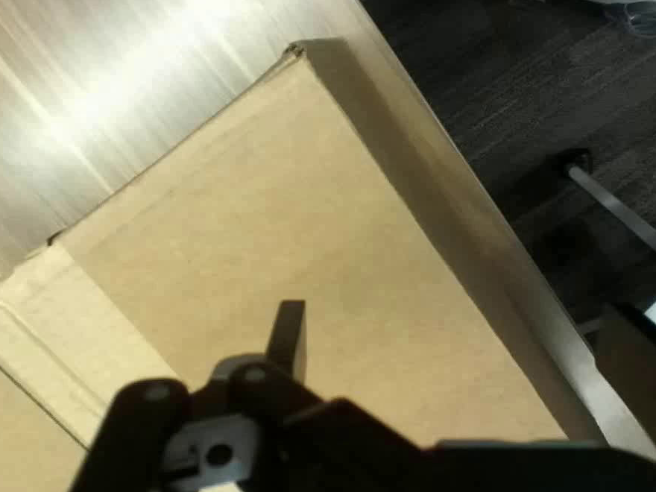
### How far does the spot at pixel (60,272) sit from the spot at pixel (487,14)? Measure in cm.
About 108.0 cm.

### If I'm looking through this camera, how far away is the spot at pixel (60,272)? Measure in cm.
About 25.5 cm.

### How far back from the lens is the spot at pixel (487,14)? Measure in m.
About 1.108 m.

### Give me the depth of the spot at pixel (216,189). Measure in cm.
About 23.4 cm.

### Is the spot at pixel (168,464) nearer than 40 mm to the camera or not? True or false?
False.

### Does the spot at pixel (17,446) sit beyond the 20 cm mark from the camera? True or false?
True.

